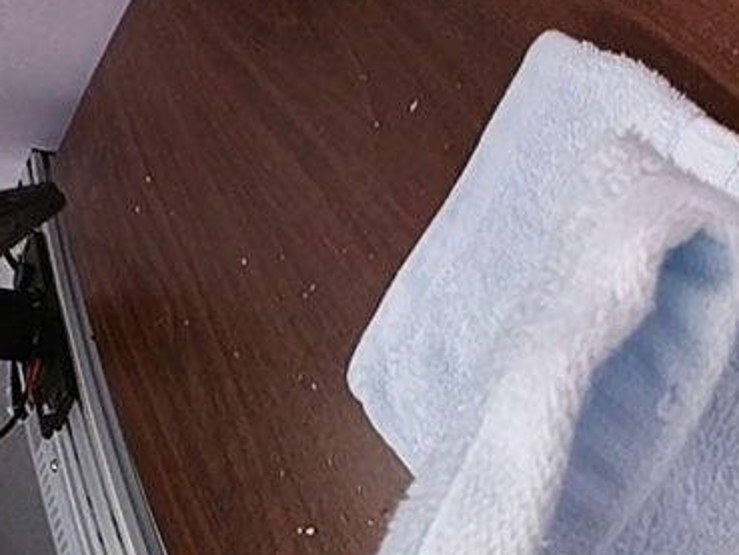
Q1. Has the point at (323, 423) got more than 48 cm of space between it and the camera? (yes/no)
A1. no

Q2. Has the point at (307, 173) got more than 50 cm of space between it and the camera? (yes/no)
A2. no

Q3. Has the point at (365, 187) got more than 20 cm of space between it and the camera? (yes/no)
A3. yes

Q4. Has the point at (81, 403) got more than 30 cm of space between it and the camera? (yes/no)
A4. yes

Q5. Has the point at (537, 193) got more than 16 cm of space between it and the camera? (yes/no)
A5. yes

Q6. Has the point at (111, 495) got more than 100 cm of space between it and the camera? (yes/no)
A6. no

